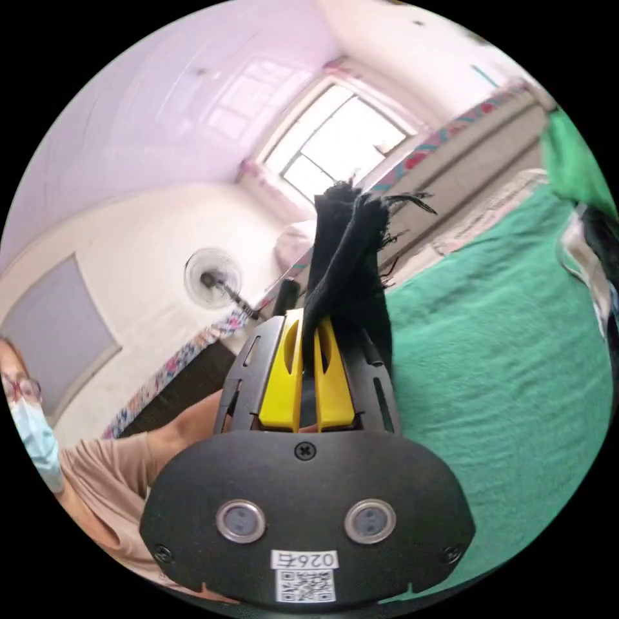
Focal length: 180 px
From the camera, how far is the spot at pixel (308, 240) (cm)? 270
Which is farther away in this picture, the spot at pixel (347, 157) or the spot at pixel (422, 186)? spot at pixel (347, 157)
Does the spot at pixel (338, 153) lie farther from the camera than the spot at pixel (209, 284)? yes
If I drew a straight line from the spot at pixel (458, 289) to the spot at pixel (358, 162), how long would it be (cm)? 408
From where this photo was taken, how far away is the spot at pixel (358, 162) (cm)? 290
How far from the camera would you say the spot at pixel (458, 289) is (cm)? 29
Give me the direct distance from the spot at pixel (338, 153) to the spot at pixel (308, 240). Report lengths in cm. 232
